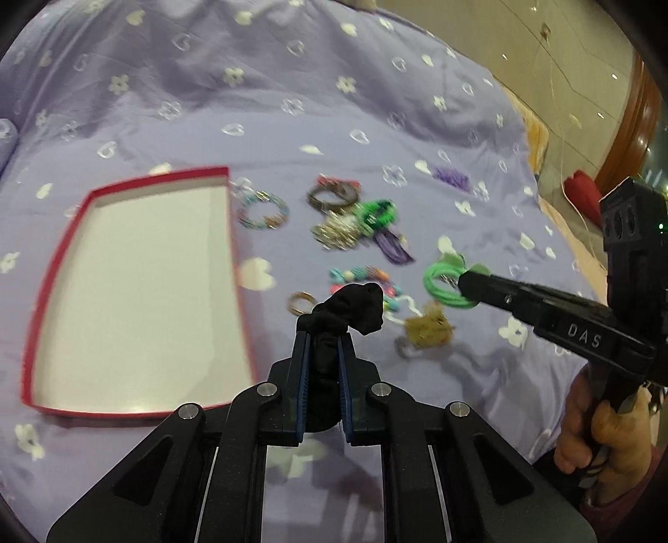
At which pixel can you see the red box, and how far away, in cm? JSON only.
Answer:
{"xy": [233, 259], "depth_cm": 22.3}

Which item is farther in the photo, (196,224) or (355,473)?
(196,224)

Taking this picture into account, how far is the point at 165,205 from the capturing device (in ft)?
0.894

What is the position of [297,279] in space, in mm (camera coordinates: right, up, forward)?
(-22, -5, 234)

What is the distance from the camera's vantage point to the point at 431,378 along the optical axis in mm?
176

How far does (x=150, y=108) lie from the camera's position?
0.326 metres

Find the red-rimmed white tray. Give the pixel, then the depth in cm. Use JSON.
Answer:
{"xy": [227, 234], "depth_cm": 25.7}

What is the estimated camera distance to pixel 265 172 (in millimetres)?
341

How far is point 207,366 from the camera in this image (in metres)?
0.166

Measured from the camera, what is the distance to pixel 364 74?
0.446 m

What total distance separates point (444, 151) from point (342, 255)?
503 millimetres

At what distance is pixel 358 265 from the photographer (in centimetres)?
25.8

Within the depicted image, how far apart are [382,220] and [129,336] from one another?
28.5 centimetres

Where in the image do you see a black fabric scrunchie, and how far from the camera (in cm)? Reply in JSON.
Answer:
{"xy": [355, 311], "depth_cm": 12.4}

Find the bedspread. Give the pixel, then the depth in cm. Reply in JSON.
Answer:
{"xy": [292, 83], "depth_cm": 43.0}

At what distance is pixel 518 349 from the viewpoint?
0.197 m

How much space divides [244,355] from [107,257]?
19.5 centimetres

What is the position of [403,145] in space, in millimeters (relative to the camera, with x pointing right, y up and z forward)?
(176, 282, 493)

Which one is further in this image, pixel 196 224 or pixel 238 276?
pixel 196 224

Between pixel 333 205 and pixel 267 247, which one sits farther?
pixel 333 205

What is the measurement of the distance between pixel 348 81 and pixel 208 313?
21.71 inches
